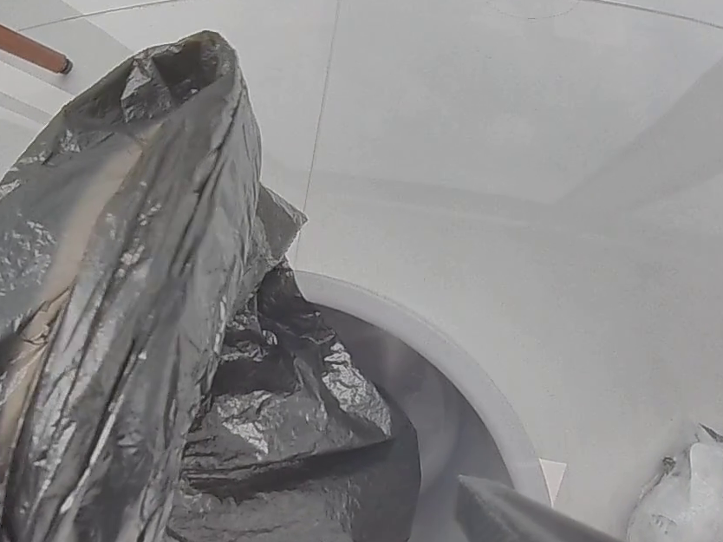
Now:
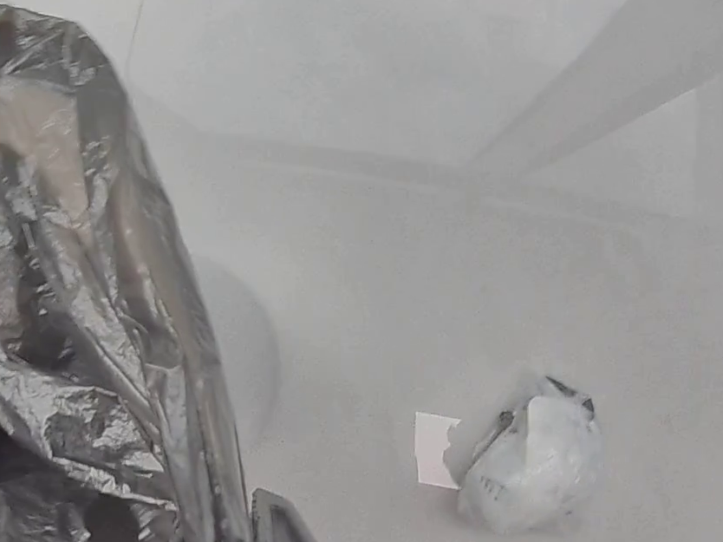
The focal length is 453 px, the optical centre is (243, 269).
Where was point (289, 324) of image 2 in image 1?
[487, 384]
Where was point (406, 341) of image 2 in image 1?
[589, 397]
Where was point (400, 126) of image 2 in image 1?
[585, 201]
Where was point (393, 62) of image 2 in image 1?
[577, 141]
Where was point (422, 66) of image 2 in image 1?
[602, 145]
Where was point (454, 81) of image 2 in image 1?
[629, 160]
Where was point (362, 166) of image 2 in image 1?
[554, 238]
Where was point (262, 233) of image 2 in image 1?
[462, 299]
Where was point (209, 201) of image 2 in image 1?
[410, 268]
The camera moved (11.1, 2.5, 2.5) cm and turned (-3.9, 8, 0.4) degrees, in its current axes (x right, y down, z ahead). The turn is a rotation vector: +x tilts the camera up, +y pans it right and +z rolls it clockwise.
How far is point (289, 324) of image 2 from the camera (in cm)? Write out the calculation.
In image 1: (487, 384)
Lens distortion: too large to triangulate
Depth ≈ 32.7 cm
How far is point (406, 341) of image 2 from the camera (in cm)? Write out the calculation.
In image 1: (589, 397)
Lens distortion: too large to triangulate
Depth ≈ 30.4 cm
